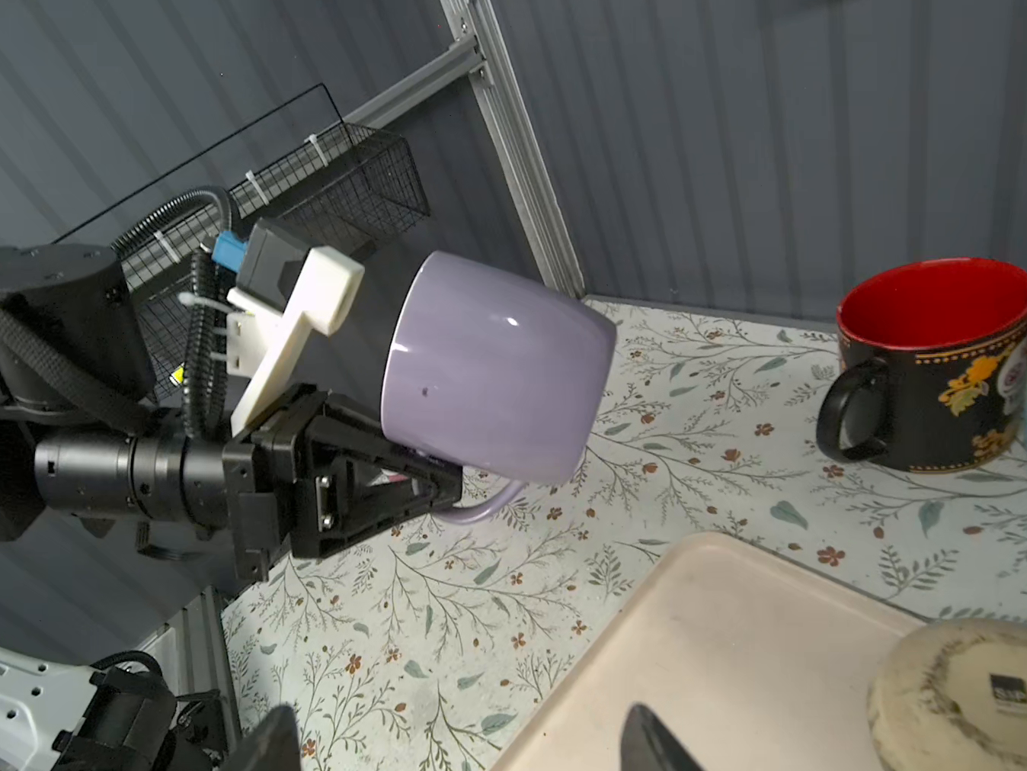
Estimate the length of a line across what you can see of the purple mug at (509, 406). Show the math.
Real span ≈ 8.7 cm
Edge pixels: (386, 366), (588, 433)
Span in the image = √((588 − 386)² + (433 − 366)²) = 213 px
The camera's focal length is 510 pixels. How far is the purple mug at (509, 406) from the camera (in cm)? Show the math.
Distance = focal length × real span ÷ span in the image = 510 × 8.7 ÷ 213 = 20.8 cm
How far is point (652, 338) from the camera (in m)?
0.675
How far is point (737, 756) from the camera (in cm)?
31.4
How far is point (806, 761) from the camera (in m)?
0.297
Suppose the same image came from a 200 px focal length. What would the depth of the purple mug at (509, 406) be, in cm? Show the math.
Distance = focal length × real span ÷ span in the image = 200 × 8.7 ÷ 213 = 8.2 cm
